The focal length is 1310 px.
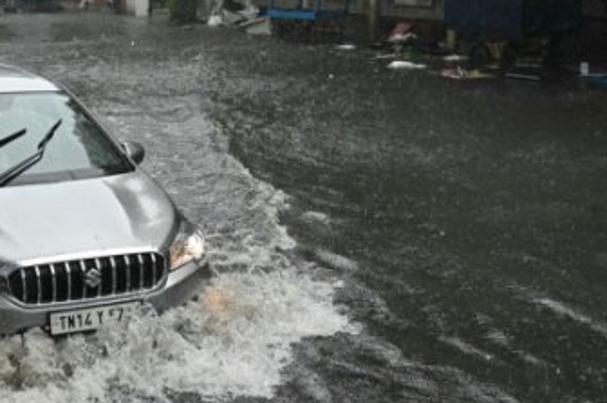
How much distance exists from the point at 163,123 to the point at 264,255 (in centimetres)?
816

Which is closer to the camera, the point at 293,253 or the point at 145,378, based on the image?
the point at 145,378

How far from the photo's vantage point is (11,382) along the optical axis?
264 inches

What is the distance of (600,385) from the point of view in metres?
7.35

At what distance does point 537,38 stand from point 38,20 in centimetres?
2123

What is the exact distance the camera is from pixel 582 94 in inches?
862

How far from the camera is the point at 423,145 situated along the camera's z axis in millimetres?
16146

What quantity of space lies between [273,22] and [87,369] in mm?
28609

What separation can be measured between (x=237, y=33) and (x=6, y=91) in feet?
93.8

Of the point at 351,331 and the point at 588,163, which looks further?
the point at 588,163

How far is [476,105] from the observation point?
20356 millimetres

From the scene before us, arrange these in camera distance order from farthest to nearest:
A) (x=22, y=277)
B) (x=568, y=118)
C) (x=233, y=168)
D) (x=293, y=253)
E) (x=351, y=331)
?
(x=568, y=118)
(x=233, y=168)
(x=293, y=253)
(x=351, y=331)
(x=22, y=277)

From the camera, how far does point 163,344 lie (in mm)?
7117

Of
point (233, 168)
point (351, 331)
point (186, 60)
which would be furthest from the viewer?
point (186, 60)

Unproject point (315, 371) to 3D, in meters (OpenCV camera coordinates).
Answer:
(0.07, 0.97, 7.48)

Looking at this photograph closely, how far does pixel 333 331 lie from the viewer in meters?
8.27

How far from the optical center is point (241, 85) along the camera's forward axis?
75.4 ft

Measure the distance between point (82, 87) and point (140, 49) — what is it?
27.7 feet

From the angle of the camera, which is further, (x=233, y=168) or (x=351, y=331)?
(x=233, y=168)

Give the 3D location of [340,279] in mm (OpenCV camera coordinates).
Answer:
(268, 569, 9615)

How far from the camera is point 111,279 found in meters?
6.92

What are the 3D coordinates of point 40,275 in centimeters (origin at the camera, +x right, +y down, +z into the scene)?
(-137, 39, 674)

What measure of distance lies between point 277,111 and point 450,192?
6786 millimetres
